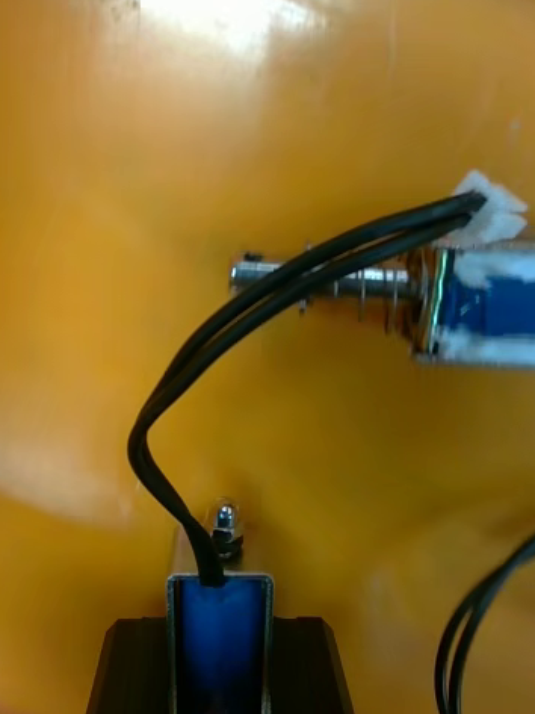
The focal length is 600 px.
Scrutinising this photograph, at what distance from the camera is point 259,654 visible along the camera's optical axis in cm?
9.1

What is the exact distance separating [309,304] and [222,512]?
0.116 ft

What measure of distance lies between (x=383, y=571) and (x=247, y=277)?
0.186 ft

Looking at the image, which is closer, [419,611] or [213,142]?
[213,142]

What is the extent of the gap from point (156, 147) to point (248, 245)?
0.018 metres

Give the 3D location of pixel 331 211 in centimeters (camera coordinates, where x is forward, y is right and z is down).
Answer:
(8.2, 0.9, -2.0)

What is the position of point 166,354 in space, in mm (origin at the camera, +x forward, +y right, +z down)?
(89, -15, 0)

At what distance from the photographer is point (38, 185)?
8.1 cm

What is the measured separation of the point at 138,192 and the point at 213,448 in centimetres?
4.1

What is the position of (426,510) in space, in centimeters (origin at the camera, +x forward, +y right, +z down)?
(9.7, 2.5, 2.5)

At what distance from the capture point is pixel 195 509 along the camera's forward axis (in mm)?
98

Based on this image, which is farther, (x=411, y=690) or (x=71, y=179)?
(x=411, y=690)

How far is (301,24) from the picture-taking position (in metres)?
0.074

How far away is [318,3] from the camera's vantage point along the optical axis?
0.241 ft

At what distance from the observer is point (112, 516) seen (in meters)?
0.099

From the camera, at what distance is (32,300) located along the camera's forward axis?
8.7cm

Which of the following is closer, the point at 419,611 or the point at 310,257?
the point at 310,257

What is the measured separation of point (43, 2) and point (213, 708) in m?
0.104

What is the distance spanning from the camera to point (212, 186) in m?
0.081

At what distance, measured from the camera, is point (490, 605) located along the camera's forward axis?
0.336 ft
